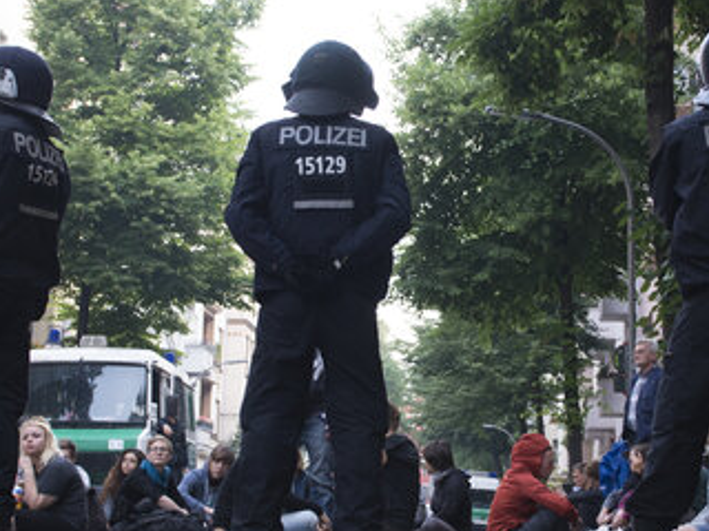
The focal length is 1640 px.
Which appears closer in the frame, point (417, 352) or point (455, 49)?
point (455, 49)

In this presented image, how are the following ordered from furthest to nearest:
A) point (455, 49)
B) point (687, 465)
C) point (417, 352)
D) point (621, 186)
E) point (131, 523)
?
1. point (417, 352)
2. point (621, 186)
3. point (455, 49)
4. point (131, 523)
5. point (687, 465)

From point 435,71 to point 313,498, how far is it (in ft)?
74.3

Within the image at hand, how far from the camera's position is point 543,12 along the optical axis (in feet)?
61.7

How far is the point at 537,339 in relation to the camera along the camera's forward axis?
124 feet

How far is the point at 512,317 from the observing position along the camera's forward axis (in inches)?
1271

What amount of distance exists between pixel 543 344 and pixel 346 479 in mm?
28827

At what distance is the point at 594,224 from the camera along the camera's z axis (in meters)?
31.1

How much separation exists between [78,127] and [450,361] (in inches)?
511

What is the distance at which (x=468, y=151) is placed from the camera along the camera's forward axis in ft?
109

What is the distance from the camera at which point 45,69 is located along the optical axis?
7.36 m

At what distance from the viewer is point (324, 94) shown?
22.4 feet

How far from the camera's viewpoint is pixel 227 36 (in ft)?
134

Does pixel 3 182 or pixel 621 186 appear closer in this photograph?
pixel 3 182

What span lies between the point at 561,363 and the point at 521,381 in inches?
443

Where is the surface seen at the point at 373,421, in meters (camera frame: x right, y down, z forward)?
(0.08, 0.64, 6.78)

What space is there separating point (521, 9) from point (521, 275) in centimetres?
1296

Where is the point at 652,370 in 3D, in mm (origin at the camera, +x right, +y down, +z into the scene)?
(2637, 932, 14429)

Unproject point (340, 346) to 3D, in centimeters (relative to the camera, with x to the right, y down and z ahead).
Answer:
(-6, 33, 672)

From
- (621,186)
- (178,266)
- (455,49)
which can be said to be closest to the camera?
(455,49)

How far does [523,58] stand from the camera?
63.5ft

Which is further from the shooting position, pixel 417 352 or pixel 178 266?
pixel 417 352

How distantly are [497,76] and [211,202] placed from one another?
1992cm
